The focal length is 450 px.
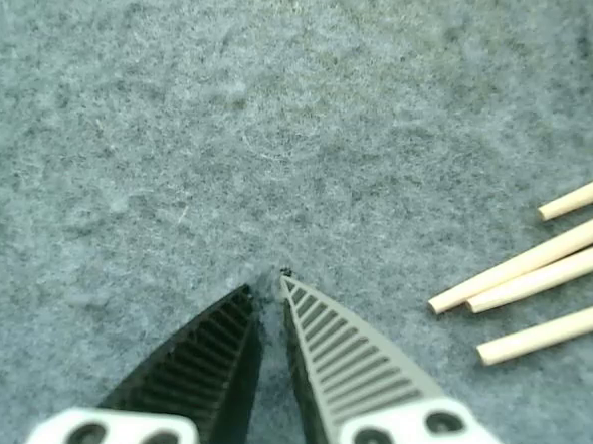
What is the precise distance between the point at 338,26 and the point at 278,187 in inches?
2.01

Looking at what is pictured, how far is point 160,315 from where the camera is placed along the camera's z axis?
0.439 ft

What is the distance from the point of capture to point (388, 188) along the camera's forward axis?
0.431 feet

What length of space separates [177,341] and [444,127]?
92 millimetres

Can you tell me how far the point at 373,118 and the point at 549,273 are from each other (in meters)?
0.064

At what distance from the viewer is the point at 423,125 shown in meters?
0.131

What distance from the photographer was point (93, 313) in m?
0.135

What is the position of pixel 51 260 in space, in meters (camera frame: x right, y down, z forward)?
(-0.074, 0.012, 0.137)

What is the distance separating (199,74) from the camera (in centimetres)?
13.7

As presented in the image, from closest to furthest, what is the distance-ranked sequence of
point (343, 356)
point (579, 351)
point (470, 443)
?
point (470, 443)
point (343, 356)
point (579, 351)

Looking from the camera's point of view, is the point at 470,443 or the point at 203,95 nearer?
the point at 470,443

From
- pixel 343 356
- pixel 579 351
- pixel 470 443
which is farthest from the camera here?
pixel 579 351

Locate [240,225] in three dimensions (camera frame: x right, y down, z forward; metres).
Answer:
(-0.016, 0.001, 0.134)

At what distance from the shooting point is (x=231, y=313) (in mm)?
113

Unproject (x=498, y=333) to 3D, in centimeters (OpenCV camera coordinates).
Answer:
(5.6, 3.1, 12.7)

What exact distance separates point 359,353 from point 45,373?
9.8 centimetres

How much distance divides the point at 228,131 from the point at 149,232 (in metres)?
0.038

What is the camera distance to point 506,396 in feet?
0.414

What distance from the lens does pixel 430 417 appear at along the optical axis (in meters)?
0.073

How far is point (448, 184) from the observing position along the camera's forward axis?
5.12 inches

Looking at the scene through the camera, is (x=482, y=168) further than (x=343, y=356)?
Yes

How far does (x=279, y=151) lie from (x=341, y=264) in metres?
0.038

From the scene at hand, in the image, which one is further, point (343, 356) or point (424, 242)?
point (424, 242)
